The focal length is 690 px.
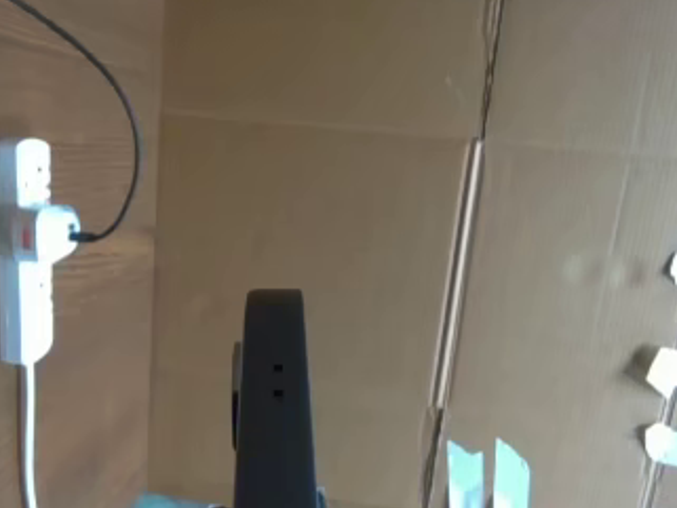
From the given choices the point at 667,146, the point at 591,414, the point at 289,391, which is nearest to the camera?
the point at 289,391

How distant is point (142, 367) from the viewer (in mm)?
989

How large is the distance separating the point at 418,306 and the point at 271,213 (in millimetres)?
248

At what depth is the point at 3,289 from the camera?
0.597 metres

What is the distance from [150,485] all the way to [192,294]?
332 millimetres

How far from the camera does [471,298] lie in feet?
3.203

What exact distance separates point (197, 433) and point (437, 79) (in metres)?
0.630

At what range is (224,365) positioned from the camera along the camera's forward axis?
40.32 inches

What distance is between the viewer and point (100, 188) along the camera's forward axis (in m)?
0.796

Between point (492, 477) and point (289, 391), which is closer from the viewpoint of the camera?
point (289, 391)

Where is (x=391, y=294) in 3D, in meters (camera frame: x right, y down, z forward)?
(0.073, 0.058, 0.985)

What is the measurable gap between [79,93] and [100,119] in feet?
0.196

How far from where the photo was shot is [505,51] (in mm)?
926

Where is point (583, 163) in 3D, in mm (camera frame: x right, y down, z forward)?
(319, -117, 936)

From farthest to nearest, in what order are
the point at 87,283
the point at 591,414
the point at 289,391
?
the point at 591,414 > the point at 87,283 > the point at 289,391

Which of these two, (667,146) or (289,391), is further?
(667,146)

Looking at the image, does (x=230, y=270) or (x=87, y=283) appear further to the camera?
(x=230, y=270)

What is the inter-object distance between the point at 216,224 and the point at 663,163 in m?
0.605

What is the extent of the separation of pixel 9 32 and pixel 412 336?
64.3 cm

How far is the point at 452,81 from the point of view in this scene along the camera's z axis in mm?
938

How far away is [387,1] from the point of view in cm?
93.3

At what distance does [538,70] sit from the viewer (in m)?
0.925

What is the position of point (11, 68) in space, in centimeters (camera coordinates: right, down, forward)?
(-28.9, -16.4, 59.3)
